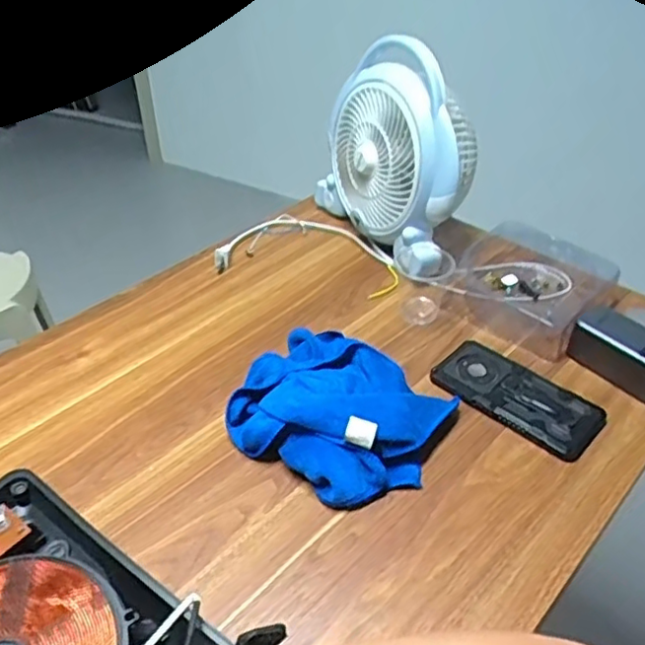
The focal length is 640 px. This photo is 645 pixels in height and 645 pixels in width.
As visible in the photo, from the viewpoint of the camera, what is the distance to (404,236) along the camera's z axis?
0.842 m

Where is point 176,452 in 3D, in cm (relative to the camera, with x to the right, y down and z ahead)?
(-14.1, 12.5, 61.9)

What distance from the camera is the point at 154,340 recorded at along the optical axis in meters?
0.757

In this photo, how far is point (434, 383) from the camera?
69.8 centimetres

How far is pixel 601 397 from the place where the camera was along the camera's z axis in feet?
2.229

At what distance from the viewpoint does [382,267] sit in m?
0.895

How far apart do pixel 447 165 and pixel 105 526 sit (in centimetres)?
55.0

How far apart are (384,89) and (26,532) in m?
0.653

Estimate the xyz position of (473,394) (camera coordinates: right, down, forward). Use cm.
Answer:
(15.8, 7.6, 67.1)

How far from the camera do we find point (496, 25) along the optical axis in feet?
4.292

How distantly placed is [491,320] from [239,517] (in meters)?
0.406

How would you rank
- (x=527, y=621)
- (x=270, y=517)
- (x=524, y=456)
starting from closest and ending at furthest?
1. (x=527, y=621)
2. (x=270, y=517)
3. (x=524, y=456)

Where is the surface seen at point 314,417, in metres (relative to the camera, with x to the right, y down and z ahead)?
(-0.008, 0.086, 0.580)

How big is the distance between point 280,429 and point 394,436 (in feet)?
0.339

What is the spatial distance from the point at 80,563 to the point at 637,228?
63.8 cm

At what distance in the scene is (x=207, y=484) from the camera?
1.931 feet

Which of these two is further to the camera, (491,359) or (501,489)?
(491,359)

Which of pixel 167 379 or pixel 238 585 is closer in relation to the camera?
pixel 238 585

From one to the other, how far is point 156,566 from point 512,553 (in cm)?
29.6

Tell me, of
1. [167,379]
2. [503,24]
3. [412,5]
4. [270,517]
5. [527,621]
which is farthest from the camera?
[412,5]

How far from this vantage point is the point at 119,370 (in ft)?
2.354

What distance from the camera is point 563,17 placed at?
1079 millimetres

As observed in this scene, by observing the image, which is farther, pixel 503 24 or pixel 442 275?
pixel 503 24
